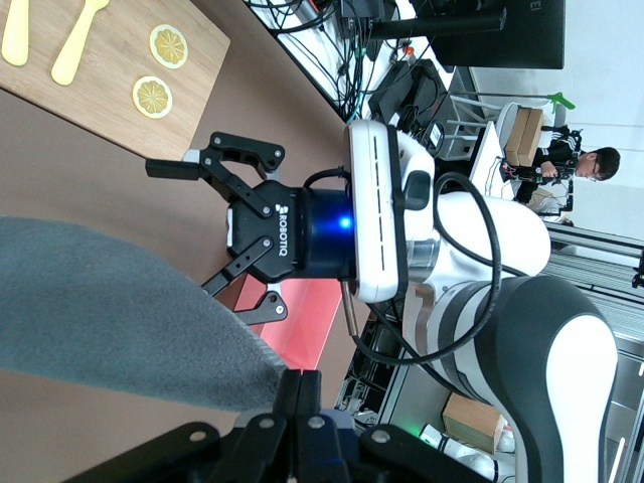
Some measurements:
How far from the camera would you say the spot at (427, 452) is? No need to be exact. Spell it out. Answer: Ten centimetres.
How far from the camera would you say the spot at (189, 218) is? No need to be exact. Spell it out. Answer: Sixty-nine centimetres.
How far from the camera would you say the spot at (48, 227) is? No need to be exact. Spell it out. Answer: Nineteen centimetres.
How far from the camera would you say the spot at (502, 201) is? No need to be exact. Spell it out. Answer: Thirty-six centimetres.
How far from the camera would you say the spot at (283, 432) is? No need to be exact. Spell it out. Answer: Eleven centimetres.
How far from the camera would you say the spot at (446, 297) is? No need to be exact. Spell it out. Answer: Thirty-three centimetres.
